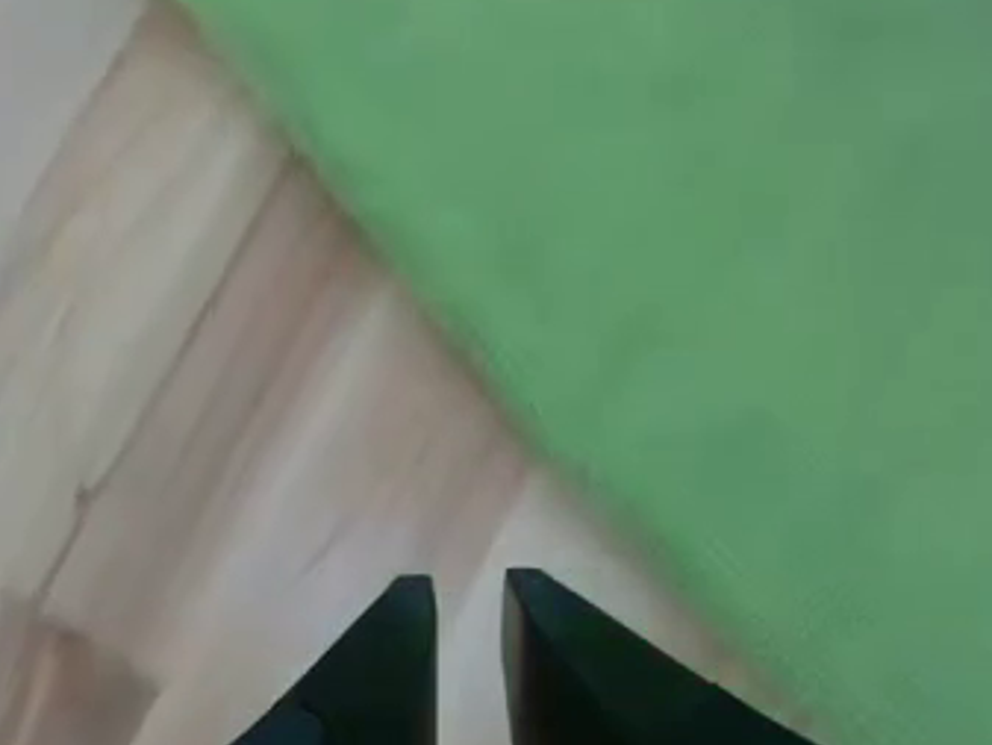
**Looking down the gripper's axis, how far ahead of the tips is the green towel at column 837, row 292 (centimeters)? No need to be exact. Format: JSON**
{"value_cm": 9}

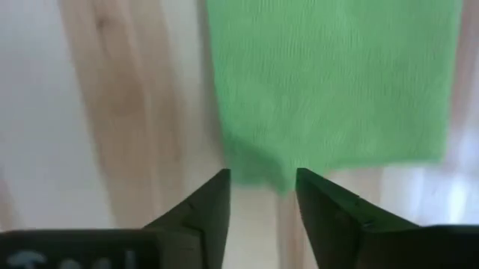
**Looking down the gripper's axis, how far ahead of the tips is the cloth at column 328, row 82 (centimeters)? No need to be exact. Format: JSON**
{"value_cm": 4}

